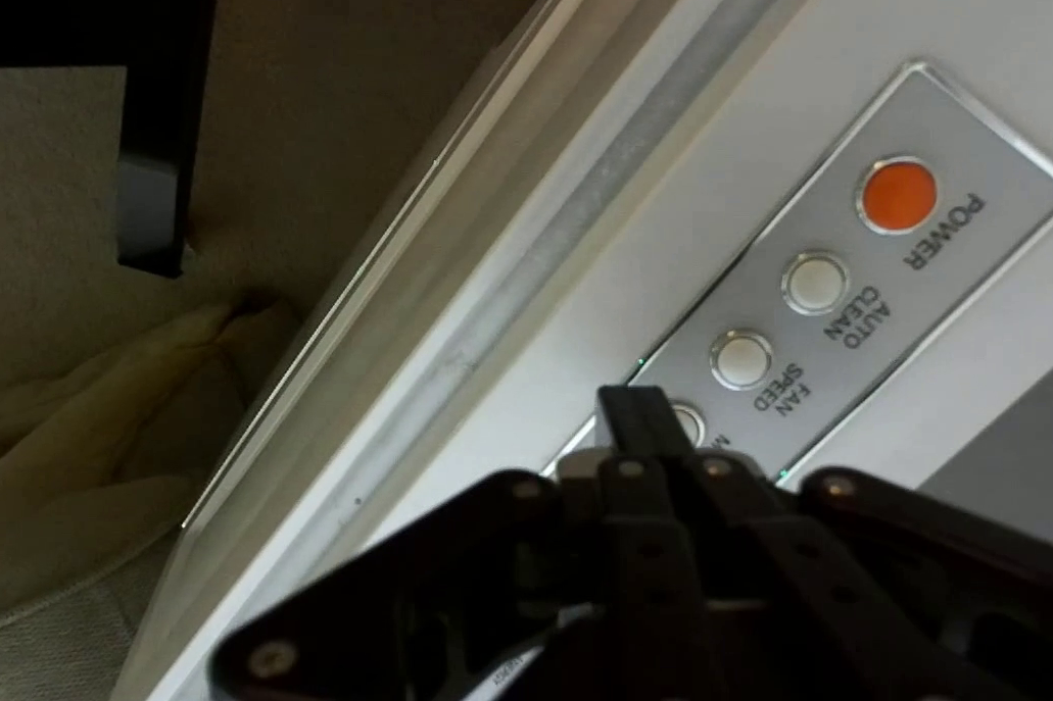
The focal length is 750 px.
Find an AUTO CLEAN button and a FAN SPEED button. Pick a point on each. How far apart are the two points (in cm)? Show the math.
AUTO CLEAN button: pixel (816, 282), depth ~ 18.1 cm
FAN SPEED button: pixel (742, 359), depth ~ 18.9 cm
Offset in the image plane ~ 2.4 cm
Depth offset = 18.9 - 18.1 = 0.8 cm
Distance = sqrt(offset in the image plane**2 + depth offset**2) = sqrt(2.4**2 + 0.8**2) = 2.5 cm
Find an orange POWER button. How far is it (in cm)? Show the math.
Pixel: (900, 196)
Edges: (897, 156), (897, 234)
Size in the image = 234 - 156 = 78 px
True size ~ 1.8 cm
Depth = focal length * true size / size in the image = 750 * 1.8 / 78 = 17.3 cm
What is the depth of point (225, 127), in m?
0.989
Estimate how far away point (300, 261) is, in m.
1.050
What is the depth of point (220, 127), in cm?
98.9
